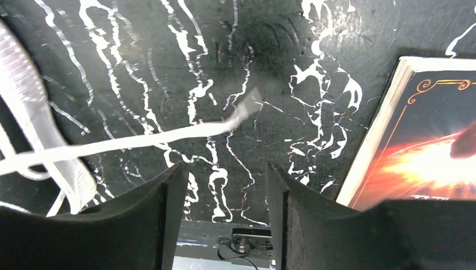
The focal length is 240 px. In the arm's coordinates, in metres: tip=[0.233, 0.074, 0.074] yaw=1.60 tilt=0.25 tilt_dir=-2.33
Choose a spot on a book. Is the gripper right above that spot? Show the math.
Book: pixel (413, 163)
Spot straight below the gripper: (242, 107)
Gap right in the image ≈ 0.144 m
Gap up in the image ≈ -0.033 m
Image right, in the arm's axes = (cos(yaw), sin(yaw)) = (cos(1.60), sin(1.60)) = (-0.029, 1.000)
Image up, in the arm's axes = (-sin(yaw), cos(yaw)) = (-1.000, -0.029)
Move = gap right × image right + gap up × image up = 0.144 × (-0.029, 1.000) + (-0.033) × (-1.000, -0.029) = (0.029, 0.145) m
Goal = tip + move = (0.233, 0.074) + (0.029, 0.145) = (0.262, 0.219) m
Length of the move = √(0.029² + 0.145²) = 0.148 m
Lined up (within 0.02 m)? 0.148 ≥ 0.02, so no
